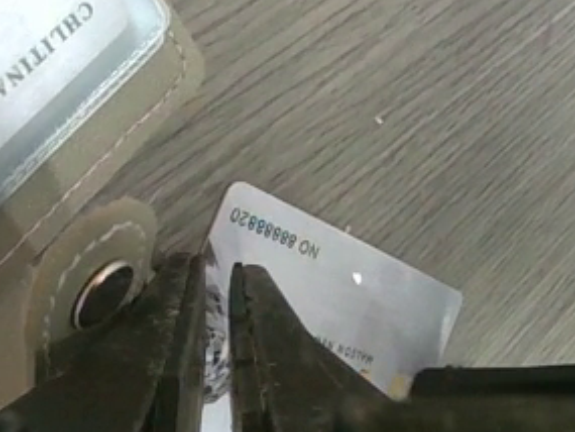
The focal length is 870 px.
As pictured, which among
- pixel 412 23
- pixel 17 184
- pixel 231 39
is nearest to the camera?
pixel 17 184

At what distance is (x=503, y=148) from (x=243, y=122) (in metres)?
0.09

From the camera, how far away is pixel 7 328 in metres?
0.13

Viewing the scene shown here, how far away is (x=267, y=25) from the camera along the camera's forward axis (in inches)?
6.00

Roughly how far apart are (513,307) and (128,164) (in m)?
0.13

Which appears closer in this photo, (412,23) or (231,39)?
(231,39)

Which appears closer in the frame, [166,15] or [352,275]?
[166,15]

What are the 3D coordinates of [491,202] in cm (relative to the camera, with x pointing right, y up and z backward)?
(4.9, 0.3, -21.7)

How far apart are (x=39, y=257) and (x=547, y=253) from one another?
156mm

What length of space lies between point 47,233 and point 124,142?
0.02 meters

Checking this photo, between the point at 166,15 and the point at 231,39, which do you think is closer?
the point at 166,15

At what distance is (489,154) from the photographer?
0.693 ft

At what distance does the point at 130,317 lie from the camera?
111 millimetres

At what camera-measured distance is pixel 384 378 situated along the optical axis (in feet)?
0.66

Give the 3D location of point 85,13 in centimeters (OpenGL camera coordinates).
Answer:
(-2.7, 2.7, -11.5)

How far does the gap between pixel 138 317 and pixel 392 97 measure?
0.292ft

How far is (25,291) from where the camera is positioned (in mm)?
128

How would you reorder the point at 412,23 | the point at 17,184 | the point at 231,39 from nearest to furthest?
1. the point at 17,184
2. the point at 231,39
3. the point at 412,23

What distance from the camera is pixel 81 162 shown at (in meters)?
0.12

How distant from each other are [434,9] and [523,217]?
0.227 feet

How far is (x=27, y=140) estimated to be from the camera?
11.3 centimetres

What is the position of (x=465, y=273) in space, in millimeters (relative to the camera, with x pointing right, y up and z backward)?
(42, -14, -215)

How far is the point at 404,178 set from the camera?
0.19 metres
